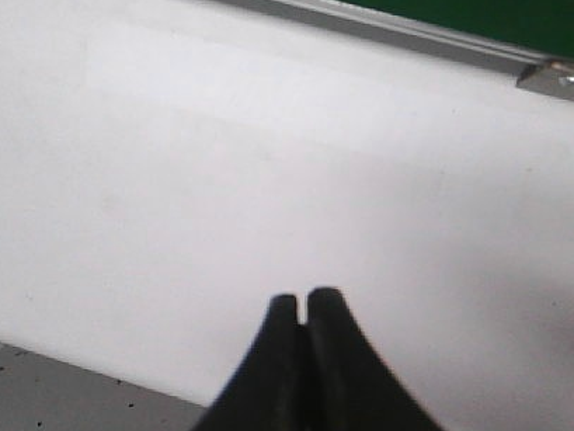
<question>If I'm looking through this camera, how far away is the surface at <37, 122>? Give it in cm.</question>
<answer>approximately 29.3 cm</answer>
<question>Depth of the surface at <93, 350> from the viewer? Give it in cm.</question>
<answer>approximately 29.9 cm</answer>
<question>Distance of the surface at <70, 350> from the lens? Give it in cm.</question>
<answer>approximately 30.0 cm</answer>
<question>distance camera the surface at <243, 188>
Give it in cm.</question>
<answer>approximately 28.3 cm</answer>
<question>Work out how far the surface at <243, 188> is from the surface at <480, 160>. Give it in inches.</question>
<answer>approximately 3.7 in</answer>
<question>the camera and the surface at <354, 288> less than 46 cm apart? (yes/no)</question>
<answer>yes</answer>
